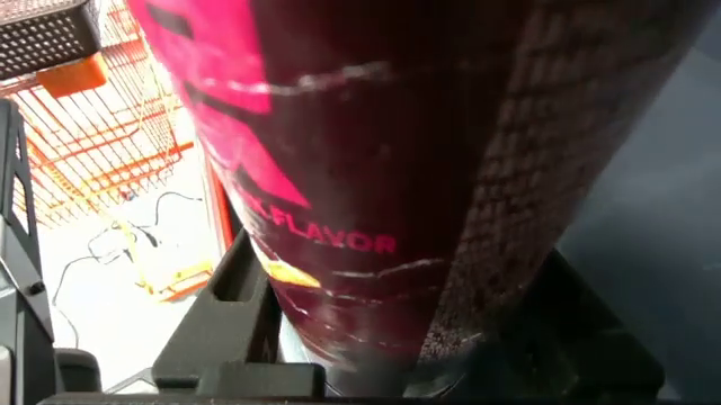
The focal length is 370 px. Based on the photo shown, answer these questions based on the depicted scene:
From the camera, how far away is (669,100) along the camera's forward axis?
0.719 feet

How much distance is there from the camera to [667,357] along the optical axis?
141 millimetres

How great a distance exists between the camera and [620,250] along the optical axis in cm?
17.0

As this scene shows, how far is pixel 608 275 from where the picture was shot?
0.532 feet

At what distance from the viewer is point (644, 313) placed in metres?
0.15

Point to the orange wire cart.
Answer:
[101, 124]
